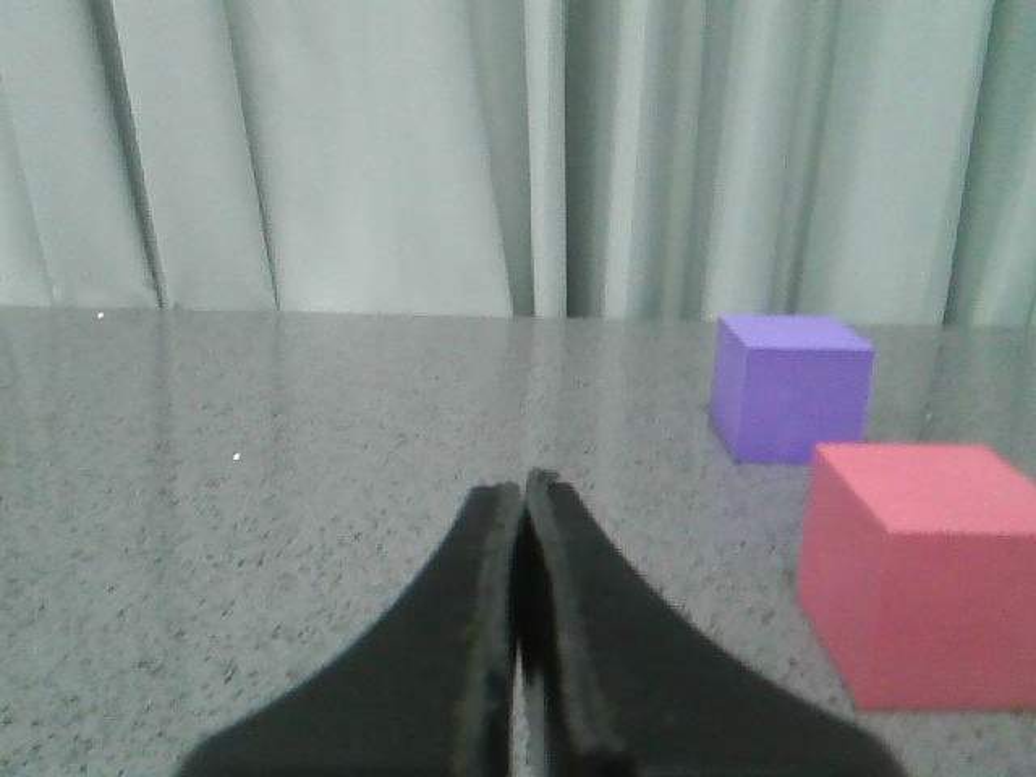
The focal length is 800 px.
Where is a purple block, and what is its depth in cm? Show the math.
Position in the image: (793, 373)
Opposite edges: (713, 389), (868, 389)
Size in the image = 868 - 713 = 155 px
Actual size ≈ 7.9 cm
Distance from the camera = focal length · actual size / size in the image = 800 · 7.9 / 155 = 40.8 cm
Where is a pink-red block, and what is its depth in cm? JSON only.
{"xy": [918, 533], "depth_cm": 22.5}
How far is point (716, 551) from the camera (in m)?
0.322
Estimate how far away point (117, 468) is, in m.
0.384
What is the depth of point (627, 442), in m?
0.422
